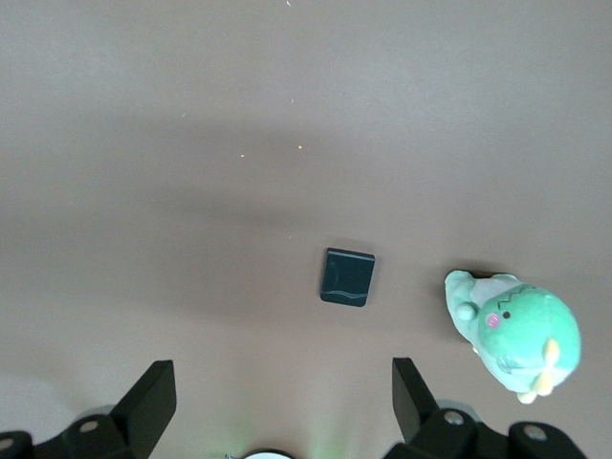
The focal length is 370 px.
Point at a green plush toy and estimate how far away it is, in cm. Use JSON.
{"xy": [523, 332], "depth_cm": 39.1}
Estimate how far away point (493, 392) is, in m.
0.617
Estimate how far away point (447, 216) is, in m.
0.530
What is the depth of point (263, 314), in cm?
60.6
